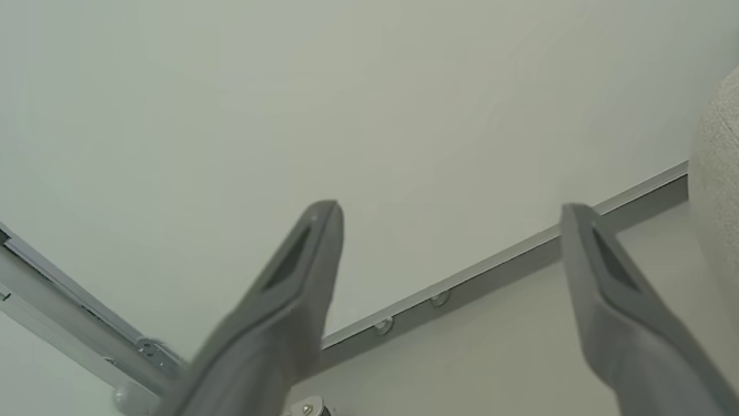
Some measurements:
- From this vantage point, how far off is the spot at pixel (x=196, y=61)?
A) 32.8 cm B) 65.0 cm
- B
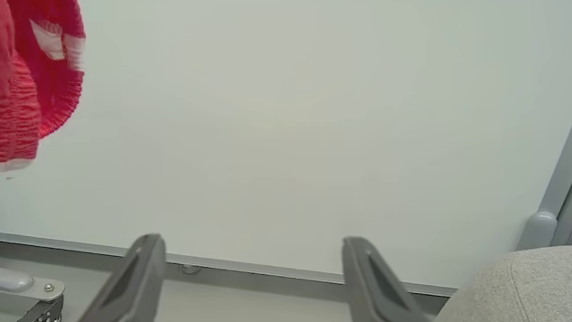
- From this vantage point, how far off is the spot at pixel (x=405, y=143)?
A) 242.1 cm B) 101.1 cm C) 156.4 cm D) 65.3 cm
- D
